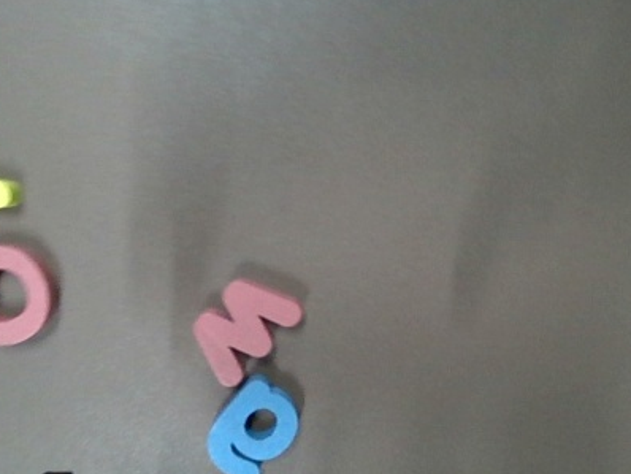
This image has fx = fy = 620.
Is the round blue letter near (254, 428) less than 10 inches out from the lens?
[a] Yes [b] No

a

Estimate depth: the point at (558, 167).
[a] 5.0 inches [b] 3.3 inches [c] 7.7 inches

c

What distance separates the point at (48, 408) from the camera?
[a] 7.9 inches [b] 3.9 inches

a

